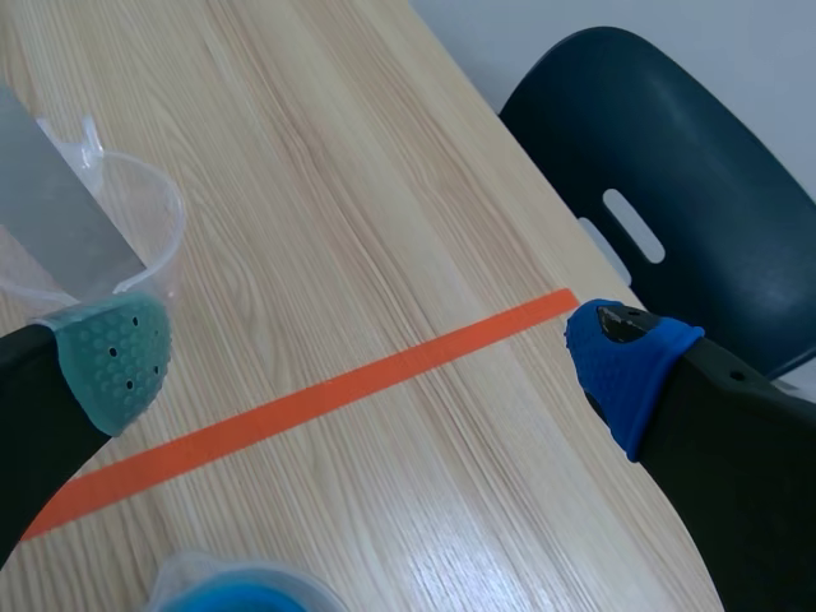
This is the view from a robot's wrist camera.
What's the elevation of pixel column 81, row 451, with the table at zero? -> Its height is 7.9 in.
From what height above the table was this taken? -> It's 12.1 in up.
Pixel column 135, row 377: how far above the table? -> It's 8.0 in up.
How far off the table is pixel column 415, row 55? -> Its height is 0.0 in.
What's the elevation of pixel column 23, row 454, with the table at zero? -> Its height is 8.3 in.
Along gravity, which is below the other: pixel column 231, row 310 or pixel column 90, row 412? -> It's pixel column 231, row 310.
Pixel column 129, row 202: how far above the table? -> Its height is 2.3 in.
